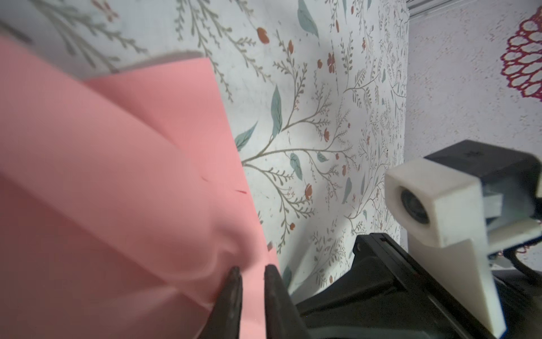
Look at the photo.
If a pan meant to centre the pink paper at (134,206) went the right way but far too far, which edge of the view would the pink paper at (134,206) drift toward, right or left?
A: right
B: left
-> A
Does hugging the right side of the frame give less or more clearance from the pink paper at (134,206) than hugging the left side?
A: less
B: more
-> B
